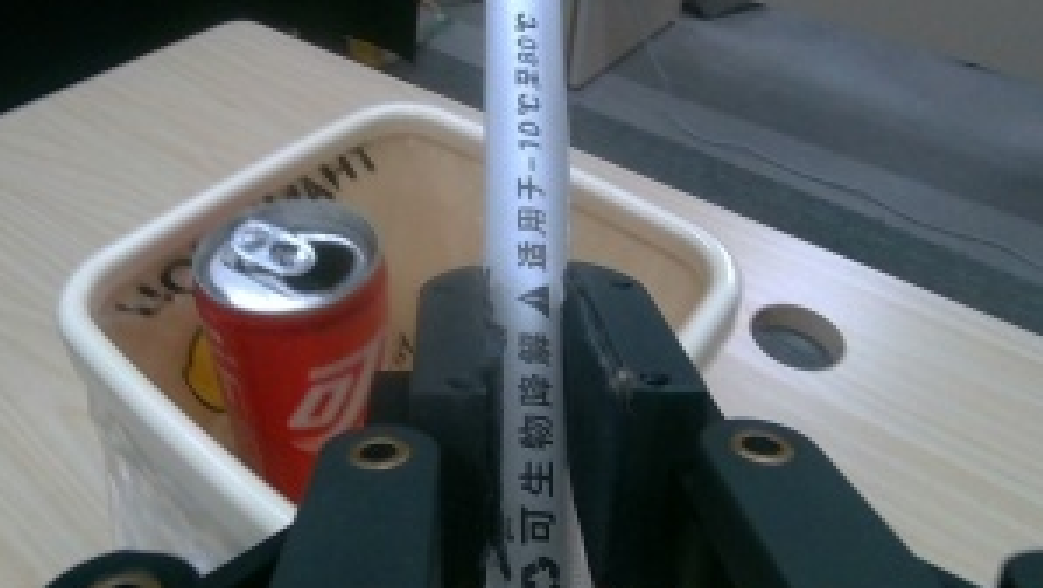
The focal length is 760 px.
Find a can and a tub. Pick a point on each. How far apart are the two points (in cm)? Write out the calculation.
Can: at (295, 355), depth ≈ 21.1 cm
Tub: at (141, 446), depth ≈ 20.1 cm
Gap in the image plane ≈ 4.5 cm
Depth gap = 21.1 - 20.1 = 1.0 cm
Distance = sqrt(gap in the image plane^2 + depth gap^2) = sqrt(4.5^2 + 1.0^2) = 4.6 cm
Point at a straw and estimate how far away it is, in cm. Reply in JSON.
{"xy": [530, 204], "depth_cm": 10.9}
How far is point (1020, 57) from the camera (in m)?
1.307
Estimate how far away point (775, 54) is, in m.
2.058
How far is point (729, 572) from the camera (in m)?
0.062
